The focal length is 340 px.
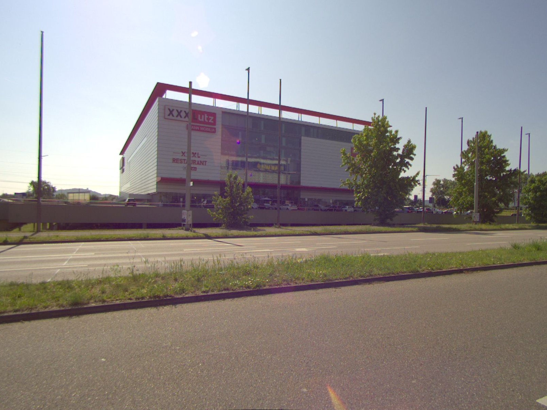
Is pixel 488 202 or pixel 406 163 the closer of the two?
pixel 406 163

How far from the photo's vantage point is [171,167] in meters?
79.3

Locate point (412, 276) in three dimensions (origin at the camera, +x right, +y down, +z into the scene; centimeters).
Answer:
(277, 138, 682)

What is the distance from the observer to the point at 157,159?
77822mm

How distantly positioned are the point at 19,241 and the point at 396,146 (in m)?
28.5

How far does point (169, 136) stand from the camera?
79.2 m

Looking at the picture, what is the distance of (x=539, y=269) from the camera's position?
7.95 m

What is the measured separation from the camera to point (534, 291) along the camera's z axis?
19.9 ft

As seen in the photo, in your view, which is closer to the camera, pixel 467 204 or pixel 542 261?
pixel 542 261

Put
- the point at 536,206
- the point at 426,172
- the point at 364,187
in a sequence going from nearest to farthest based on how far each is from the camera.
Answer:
the point at 364,187
the point at 426,172
the point at 536,206

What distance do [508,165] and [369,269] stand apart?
132 ft

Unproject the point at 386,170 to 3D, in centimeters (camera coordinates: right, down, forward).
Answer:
(1073, -316, 3238)

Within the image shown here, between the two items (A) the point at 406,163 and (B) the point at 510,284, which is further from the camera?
(A) the point at 406,163

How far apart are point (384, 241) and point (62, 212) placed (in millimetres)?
22210

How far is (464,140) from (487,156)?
12.1 ft

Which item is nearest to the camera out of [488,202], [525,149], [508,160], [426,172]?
[426,172]

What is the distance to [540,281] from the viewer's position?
6843mm

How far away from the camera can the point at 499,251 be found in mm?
9649

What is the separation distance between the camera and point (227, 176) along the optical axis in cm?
2612

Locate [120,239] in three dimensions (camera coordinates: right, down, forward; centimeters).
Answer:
(-761, 164, 1647)

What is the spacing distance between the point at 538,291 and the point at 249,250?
25.8 feet

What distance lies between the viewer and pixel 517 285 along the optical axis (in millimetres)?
6451

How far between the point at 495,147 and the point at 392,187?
15.0 meters
